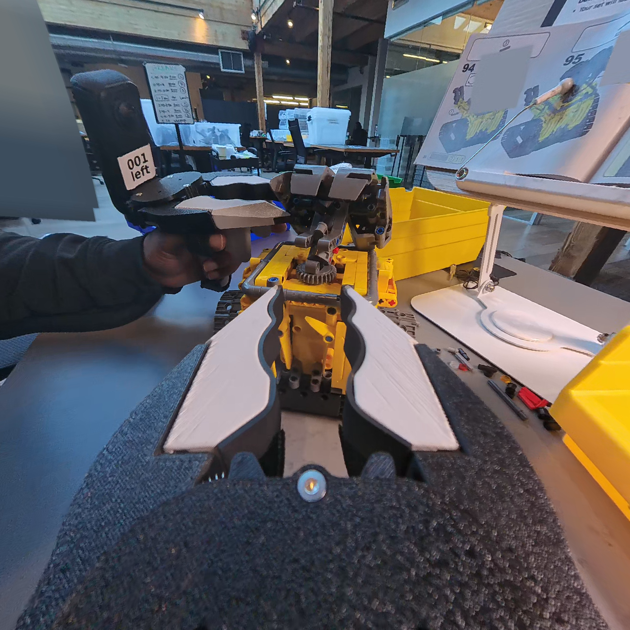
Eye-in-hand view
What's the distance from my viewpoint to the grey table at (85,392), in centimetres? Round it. 23
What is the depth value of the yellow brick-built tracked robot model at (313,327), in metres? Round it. 0.16
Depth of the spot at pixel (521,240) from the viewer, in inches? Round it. 112
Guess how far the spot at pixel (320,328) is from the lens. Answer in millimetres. 165
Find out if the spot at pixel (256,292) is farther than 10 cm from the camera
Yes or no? Yes.
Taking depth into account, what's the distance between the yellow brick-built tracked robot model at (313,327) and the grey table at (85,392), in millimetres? 224
